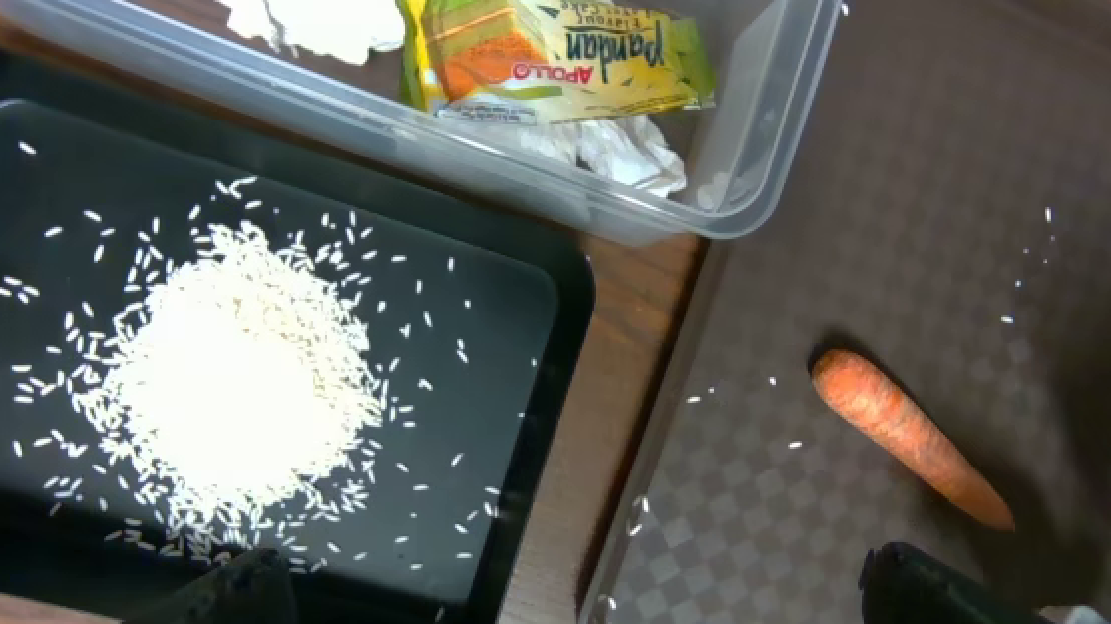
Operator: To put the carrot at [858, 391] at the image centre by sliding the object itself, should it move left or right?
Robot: left
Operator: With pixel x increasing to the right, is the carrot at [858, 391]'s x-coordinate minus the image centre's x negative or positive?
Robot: positive
